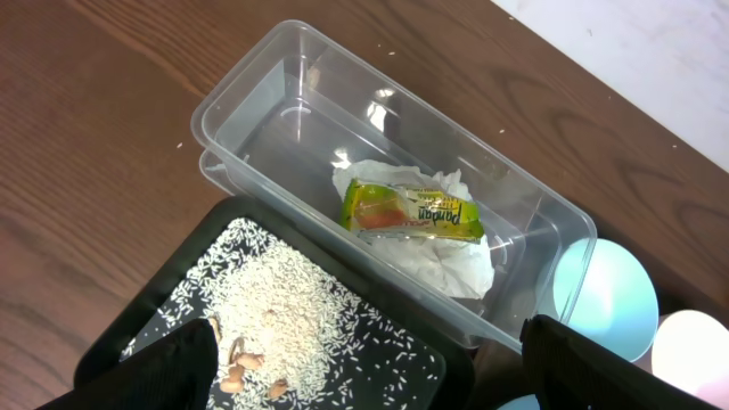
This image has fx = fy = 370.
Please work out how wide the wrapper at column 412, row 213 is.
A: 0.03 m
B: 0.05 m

B

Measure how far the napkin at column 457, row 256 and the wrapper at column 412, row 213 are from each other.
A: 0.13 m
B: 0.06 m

B

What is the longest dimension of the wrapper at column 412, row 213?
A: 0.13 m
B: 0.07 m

A

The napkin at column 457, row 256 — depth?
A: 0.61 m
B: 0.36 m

B

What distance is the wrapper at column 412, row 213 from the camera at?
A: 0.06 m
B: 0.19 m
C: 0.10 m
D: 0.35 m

D

